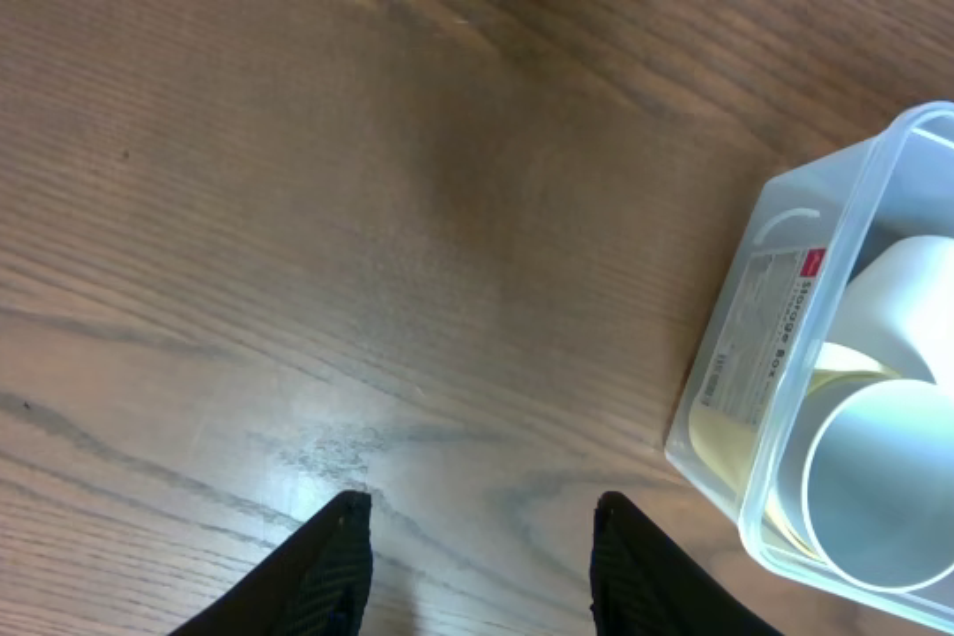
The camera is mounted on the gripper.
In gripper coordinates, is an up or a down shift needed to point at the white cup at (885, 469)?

Down

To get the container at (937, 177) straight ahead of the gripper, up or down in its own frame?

Up

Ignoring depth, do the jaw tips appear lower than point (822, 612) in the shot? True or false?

False

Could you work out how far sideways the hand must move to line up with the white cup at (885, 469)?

Right: 16.1 centimetres

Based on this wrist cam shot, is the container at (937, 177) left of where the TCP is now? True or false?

False

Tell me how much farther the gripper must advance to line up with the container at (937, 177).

About 16.7 centimetres

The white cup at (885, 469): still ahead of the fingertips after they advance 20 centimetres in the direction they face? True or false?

False

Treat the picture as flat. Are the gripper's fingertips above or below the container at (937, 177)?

Below

